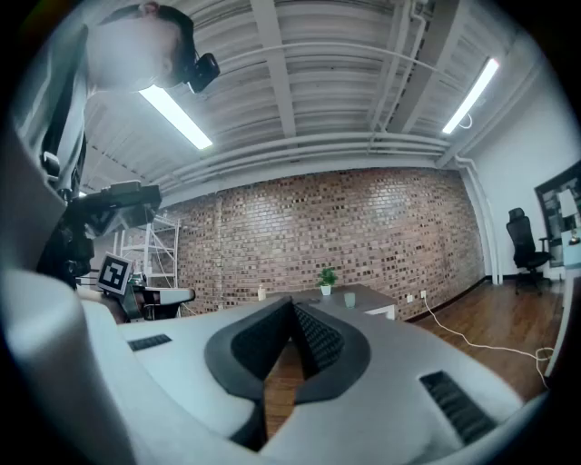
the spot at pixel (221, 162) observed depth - 187.2 cm
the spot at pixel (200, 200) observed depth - 211.2 cm
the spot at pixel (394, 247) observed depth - 157.4 cm
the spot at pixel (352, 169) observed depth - 189.2 cm
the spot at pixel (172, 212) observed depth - 215.3 cm
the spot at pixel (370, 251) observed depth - 160.9 cm
